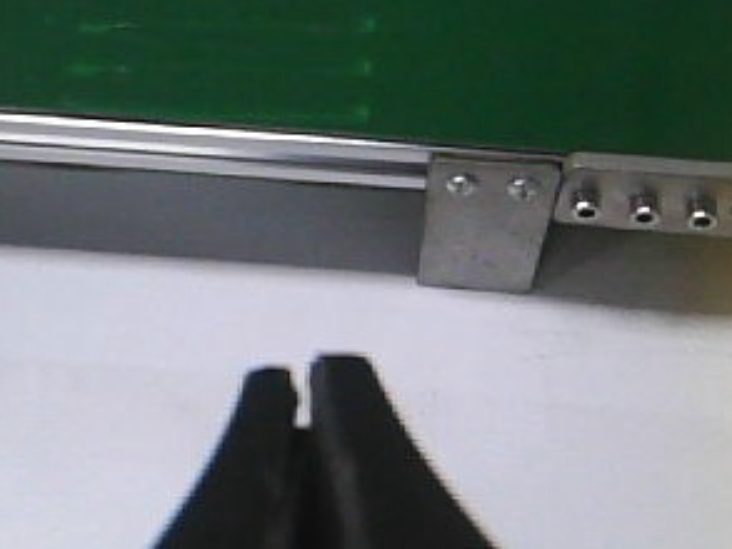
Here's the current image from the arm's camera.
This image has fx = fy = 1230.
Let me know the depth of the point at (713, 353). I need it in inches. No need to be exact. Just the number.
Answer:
14
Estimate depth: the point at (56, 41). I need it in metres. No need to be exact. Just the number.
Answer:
0.32
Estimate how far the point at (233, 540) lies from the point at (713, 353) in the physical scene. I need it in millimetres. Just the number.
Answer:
295
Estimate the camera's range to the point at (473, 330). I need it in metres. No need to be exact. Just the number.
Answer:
0.36
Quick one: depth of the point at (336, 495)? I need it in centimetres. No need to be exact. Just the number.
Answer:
9
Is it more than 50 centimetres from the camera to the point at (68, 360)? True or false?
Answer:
false
